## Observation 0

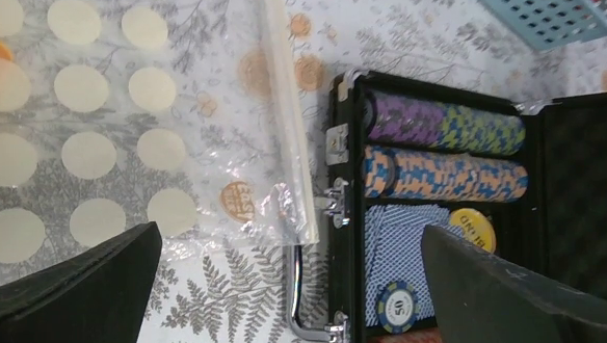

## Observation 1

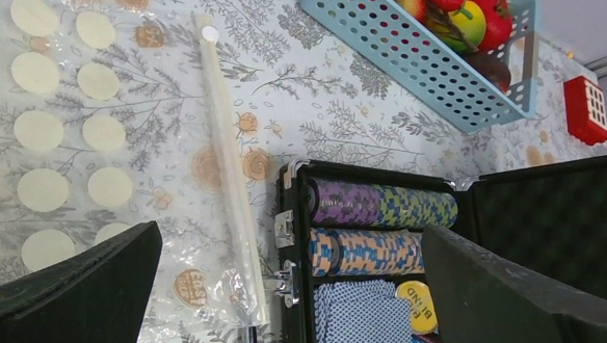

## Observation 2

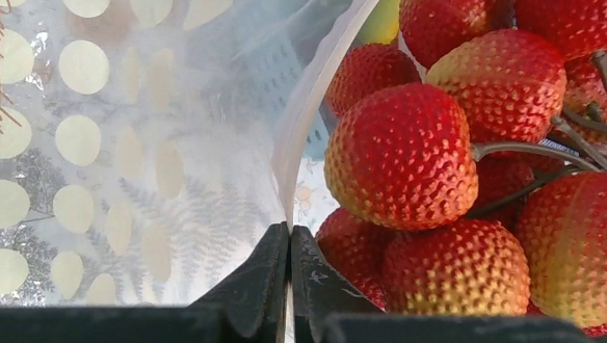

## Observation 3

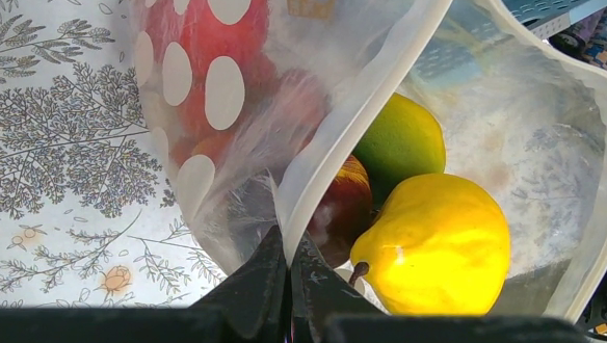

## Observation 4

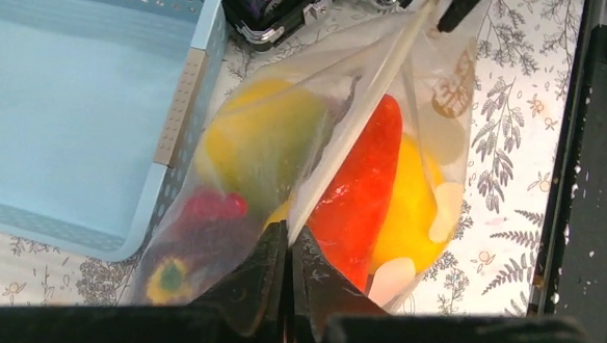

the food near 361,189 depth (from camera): 16.3 centimeters
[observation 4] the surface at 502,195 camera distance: 34.8 centimeters
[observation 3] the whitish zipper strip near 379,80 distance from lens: 10.6 centimeters
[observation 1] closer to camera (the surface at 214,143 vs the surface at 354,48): the surface at 214,143
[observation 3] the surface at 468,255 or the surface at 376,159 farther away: the surface at 376,159
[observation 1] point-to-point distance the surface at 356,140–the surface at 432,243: 33.4 centimeters
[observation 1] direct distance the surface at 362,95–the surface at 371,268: 20.0 centimeters
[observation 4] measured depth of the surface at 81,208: 35.9 centimeters
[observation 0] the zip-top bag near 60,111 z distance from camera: 26.7 centimeters
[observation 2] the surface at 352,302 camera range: 8.5 centimeters
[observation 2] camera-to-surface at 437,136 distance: 10.3 centimeters
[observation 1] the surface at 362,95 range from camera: 49.2 centimeters
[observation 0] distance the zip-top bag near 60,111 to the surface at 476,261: 25.3 centimeters
